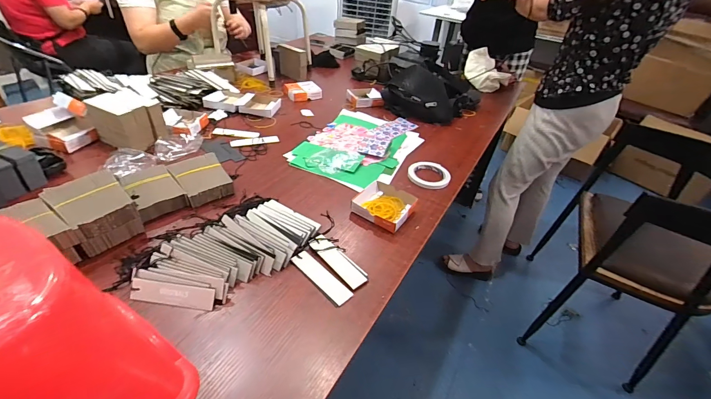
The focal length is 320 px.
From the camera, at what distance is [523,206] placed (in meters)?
1.661

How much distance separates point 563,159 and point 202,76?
4.535ft

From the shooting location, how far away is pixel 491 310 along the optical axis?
1406mm

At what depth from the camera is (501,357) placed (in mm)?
1242

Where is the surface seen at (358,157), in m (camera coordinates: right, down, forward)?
(0.008, -0.111, 0.857)

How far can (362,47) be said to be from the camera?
4.665 feet

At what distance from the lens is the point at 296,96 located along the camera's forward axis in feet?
3.803

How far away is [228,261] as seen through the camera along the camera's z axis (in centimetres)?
53.1

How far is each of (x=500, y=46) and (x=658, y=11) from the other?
0.646 m

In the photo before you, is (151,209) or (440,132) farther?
(440,132)

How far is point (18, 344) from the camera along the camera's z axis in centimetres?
23.1

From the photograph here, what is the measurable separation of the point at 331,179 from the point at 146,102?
20.22 inches

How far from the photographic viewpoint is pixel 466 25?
1492mm

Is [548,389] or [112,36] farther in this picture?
[112,36]

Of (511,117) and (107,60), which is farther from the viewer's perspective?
(511,117)

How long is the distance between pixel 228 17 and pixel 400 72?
82.8cm

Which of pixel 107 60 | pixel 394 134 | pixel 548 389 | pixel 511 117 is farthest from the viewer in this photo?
pixel 511 117

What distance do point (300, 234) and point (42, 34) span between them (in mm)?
2115

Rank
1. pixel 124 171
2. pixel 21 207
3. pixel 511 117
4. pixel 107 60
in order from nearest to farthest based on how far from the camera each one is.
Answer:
1. pixel 21 207
2. pixel 124 171
3. pixel 107 60
4. pixel 511 117

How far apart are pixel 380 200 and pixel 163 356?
18.73 inches

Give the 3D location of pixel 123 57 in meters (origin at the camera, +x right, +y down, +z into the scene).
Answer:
(-1.527, -0.936, 2.119)

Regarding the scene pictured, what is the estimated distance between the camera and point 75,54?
1892 mm

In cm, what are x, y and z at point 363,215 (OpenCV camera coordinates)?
(1.7, 3.3, 68.5)
